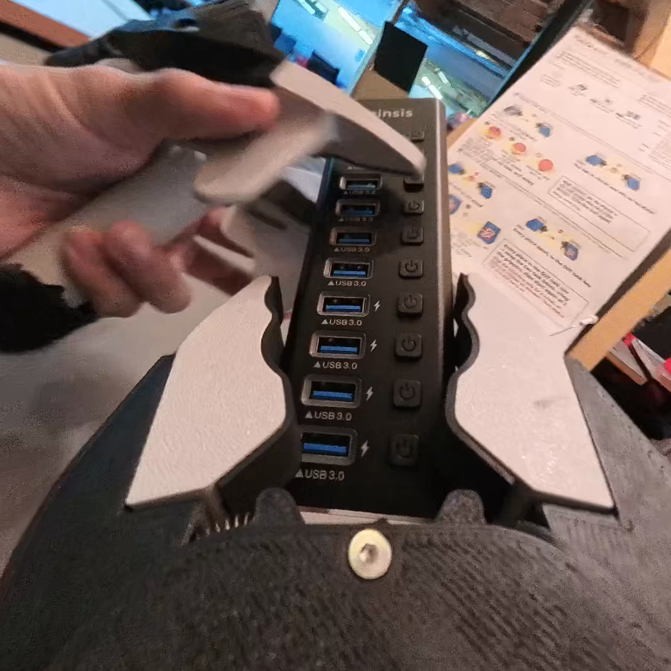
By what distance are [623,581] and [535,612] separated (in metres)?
0.016

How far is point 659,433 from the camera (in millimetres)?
1833

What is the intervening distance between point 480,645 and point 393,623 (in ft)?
0.034

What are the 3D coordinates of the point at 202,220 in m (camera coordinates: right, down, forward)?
(-0.062, -0.056, 0.176)

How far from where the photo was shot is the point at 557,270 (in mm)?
419

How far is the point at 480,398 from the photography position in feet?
0.254

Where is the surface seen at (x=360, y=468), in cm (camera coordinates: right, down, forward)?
(0.7, 3.3, 9.7)

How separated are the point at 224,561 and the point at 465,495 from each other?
0.122ft

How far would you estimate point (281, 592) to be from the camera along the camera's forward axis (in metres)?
0.051

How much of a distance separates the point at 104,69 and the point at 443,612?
0.567 feet

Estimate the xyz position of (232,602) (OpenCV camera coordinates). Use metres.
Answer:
(-0.012, 0.033, 0.051)

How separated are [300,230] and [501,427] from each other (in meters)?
0.134

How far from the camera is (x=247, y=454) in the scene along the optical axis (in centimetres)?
7.1

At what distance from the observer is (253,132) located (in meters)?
0.117

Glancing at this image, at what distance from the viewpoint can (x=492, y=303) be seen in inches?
4.10

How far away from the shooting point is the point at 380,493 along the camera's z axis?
0.094m

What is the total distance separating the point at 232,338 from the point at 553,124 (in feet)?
1.861

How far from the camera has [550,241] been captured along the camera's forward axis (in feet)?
1.396
